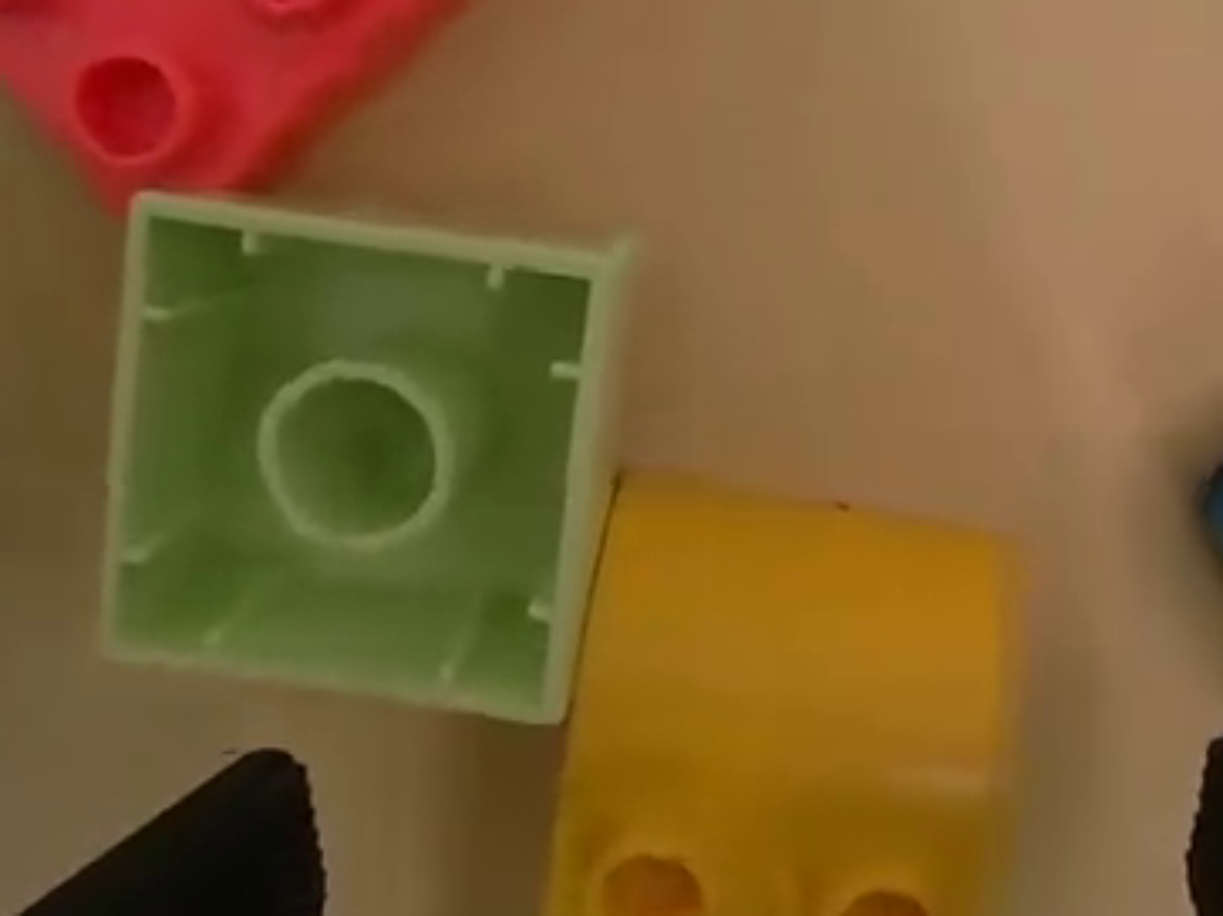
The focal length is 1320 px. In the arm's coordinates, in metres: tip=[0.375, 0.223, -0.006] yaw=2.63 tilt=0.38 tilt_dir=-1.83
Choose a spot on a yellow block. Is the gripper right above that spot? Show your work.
Yellow block: at (779, 678)
Spot straight below the gripper: (756, 813)
Error right in the picture: about 0.002 m
Error up in the picture: about 0.009 m
Picture right, in the arm's axes = (cos(yaw), sin(yaw)) = (cos(2.63), sin(2.63)) = (-0.872, 0.490)
Picture up, in the arm's axes = (-sin(yaw), cos(yaw)) = (-0.490, -0.872)
Move = error right * picture right + error up * picture up = 0.002 * (-0.872, 0.490) + 0.009 * (-0.490, -0.872) = (-0.006, -0.007) m
Goal = tip + move = (0.375, 0.223) + (-0.006, -0.007) = (0.369, 0.216) m
Distance to move = sqrt((-0.006)^2 + (-0.007)^2) = 0.009 m
Lined up (within 0.02 m)? 0.009 < 0.02, so yes
